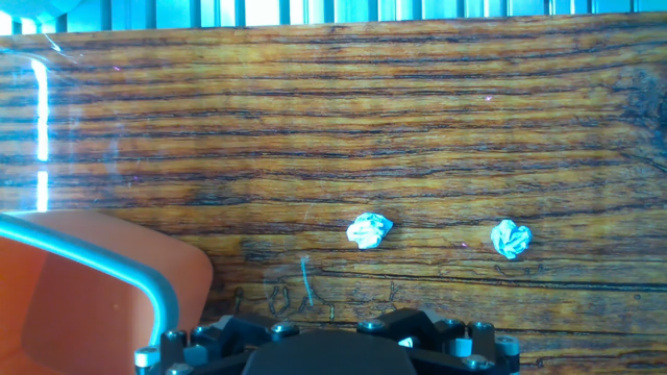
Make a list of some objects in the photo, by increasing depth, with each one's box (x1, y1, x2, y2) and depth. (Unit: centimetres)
- crumpled white paper ball: [346, 213, 393, 249]; 40.0 cm
- crumpled white paper ball: [491, 220, 533, 259]; 41.3 cm
- orange plastic bin: [0, 211, 213, 375]; 41.3 cm

